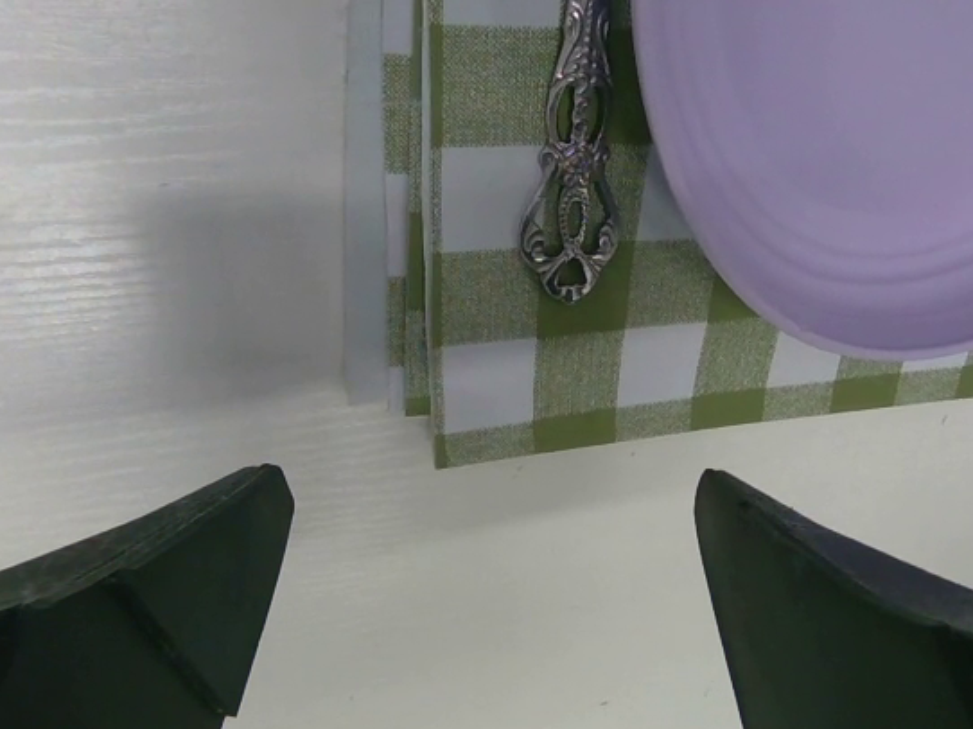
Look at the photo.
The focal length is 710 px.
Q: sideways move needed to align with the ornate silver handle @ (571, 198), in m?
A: 0.018 metres to the right
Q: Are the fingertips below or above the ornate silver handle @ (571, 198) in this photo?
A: below
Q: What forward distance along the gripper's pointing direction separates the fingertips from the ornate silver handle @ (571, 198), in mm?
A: 60 millimetres
